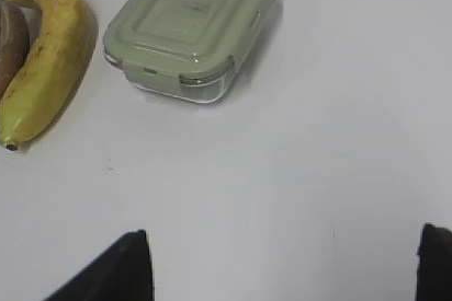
Asked which side of the banana the green lunch box lid is on, which answer would be the truth, right or left?
Options: right | left
right
If the green lunch box lid is tapped gently on its left side as the camera sees it, so it shifts a bit, are the banana and the green lunch box lid closer together or further apart afterwards?
Options: further apart | closer together
further apart
